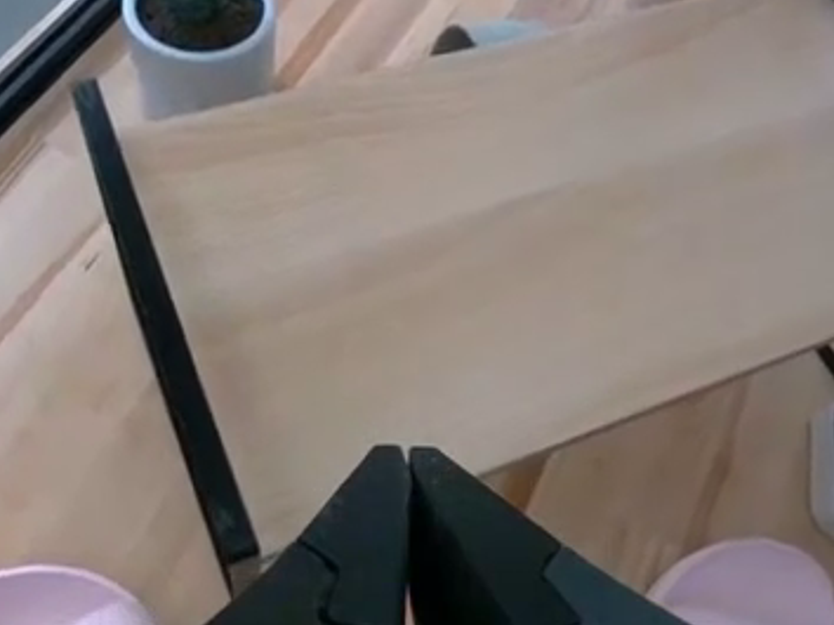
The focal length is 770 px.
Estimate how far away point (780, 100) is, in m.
0.379
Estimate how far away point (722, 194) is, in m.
0.349
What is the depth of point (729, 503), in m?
0.443
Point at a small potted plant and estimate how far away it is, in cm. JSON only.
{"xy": [199, 3], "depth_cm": 44.9}
